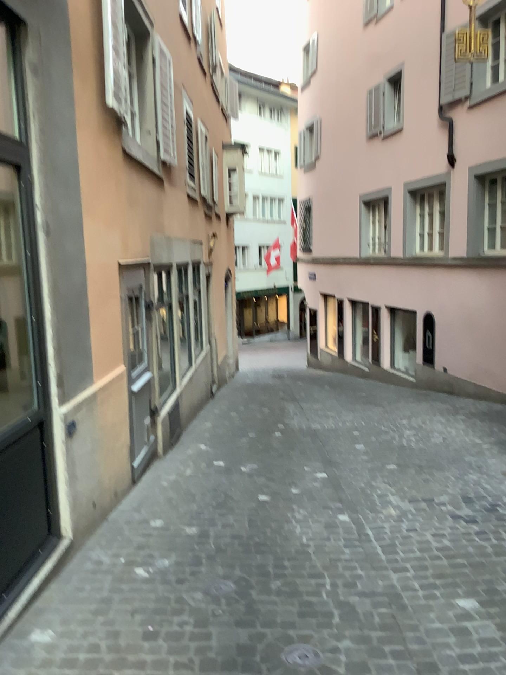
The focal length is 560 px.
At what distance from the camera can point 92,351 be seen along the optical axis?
4.02 meters

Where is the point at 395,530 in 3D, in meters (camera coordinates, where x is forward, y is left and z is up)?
(3.97, -1.00, -1.38)

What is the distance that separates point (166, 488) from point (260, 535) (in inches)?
50.6

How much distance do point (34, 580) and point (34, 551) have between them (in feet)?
0.49

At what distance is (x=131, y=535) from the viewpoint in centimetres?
389

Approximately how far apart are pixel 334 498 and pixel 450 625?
1.91 metres

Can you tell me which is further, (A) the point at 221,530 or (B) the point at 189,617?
(A) the point at 221,530

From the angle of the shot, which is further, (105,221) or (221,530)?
(105,221)

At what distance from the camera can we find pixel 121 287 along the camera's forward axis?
4875mm

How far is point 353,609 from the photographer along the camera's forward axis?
2.93m

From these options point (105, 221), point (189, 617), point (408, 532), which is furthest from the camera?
point (105, 221)

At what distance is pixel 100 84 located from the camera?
430 cm

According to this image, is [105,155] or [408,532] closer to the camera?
[408,532]

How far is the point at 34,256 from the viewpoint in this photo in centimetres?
321

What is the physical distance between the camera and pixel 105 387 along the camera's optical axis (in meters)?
4.29

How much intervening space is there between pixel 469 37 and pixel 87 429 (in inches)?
167

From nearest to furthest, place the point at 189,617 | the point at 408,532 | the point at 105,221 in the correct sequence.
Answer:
the point at 189,617 < the point at 408,532 < the point at 105,221

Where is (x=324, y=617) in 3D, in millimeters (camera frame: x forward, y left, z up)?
(2854, -357, -1434)

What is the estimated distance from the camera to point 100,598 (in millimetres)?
3023

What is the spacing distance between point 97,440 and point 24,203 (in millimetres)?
1798

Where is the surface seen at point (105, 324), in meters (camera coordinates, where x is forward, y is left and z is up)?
(4.32, 1.15, 0.09)

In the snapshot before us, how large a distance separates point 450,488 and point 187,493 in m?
2.25

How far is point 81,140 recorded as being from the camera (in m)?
3.90
